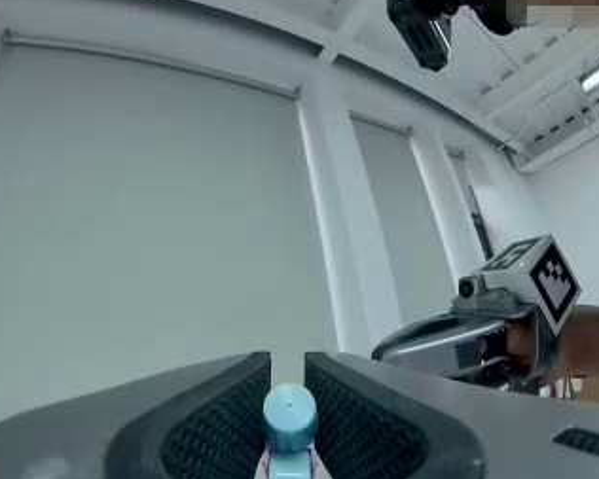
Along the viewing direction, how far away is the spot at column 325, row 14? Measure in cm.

128.2 centimeters

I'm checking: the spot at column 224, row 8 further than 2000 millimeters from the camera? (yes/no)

no

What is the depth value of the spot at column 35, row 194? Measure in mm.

710 millimeters

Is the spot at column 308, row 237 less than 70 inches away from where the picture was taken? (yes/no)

yes

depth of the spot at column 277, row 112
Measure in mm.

1370 millimeters

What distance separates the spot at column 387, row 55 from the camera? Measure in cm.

149.5 centimeters

